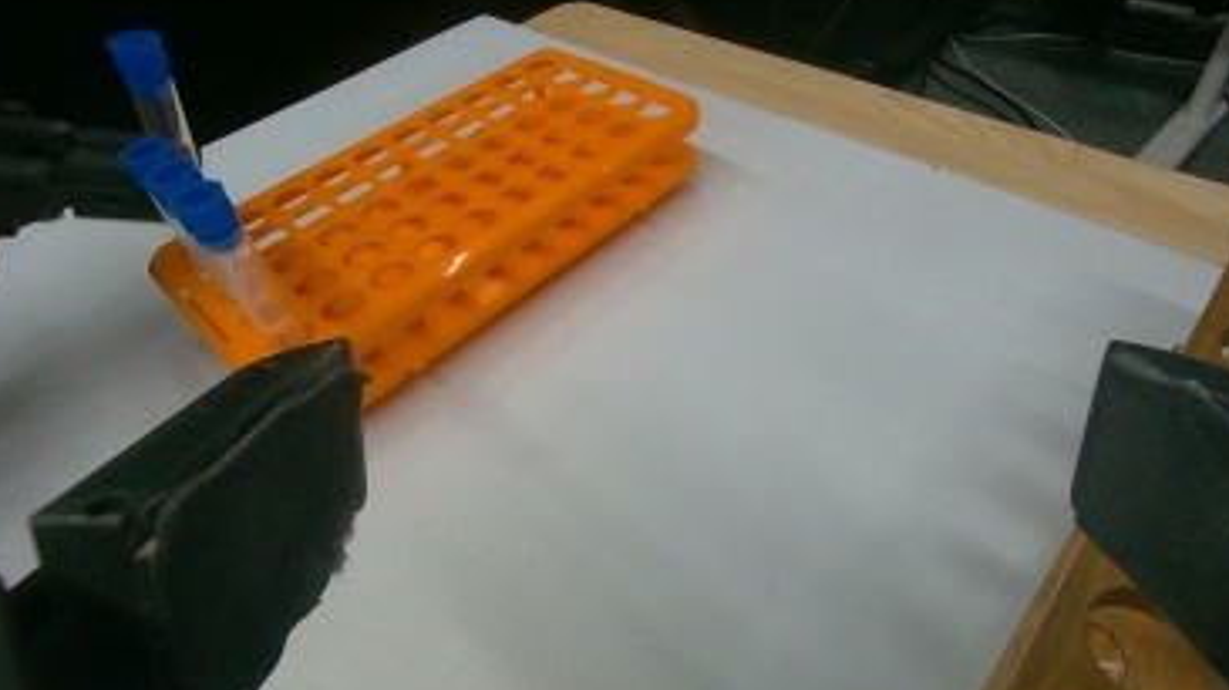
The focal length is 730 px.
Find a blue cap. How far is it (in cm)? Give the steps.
Location: (203, 210)
Opposite edges: (189, 185), (227, 249)
Span in the image = sqrt((227 - 189)^2 + (249 - 185)^2) = 74 px
Physical span: about 2.3 cm
Depth = focal length * physical span / span in the image = 730 * 2.3 / 74 = 22.7 cm
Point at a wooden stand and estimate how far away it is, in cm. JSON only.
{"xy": [1102, 671], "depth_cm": 13.2}
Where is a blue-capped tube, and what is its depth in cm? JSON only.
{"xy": [163, 116], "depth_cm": 21.4}
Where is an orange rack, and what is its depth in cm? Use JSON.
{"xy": [409, 233], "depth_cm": 32.6}
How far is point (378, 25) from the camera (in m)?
1.198
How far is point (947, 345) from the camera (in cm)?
30.2
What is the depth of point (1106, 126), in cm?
149.5
